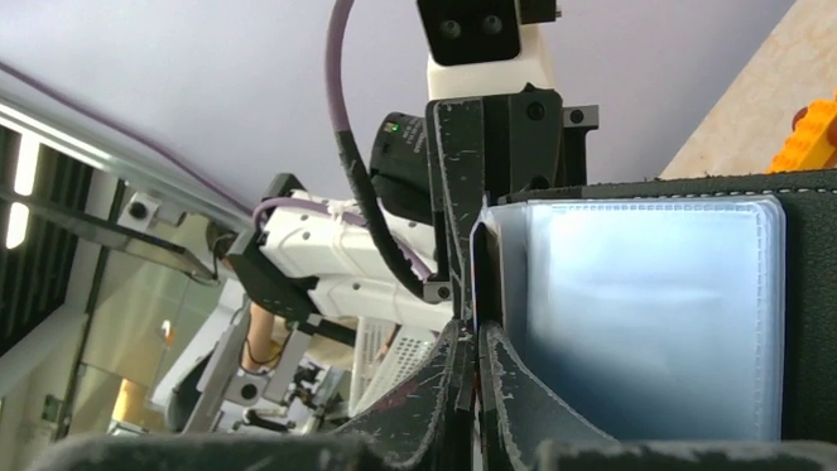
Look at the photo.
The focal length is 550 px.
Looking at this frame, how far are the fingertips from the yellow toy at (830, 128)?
Approximately 15.4 in.
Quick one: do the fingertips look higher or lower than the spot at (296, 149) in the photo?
Lower.
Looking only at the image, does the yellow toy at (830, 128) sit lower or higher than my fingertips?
Higher.
